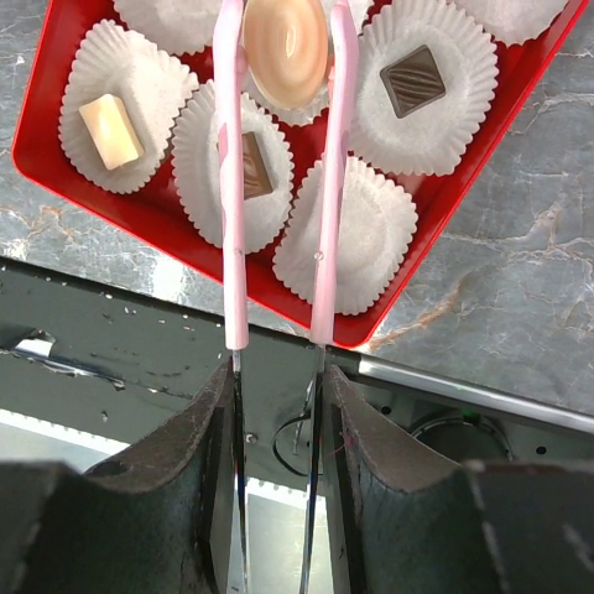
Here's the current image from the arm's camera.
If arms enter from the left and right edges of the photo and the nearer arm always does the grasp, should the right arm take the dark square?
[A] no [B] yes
B
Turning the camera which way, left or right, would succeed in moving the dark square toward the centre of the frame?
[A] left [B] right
B
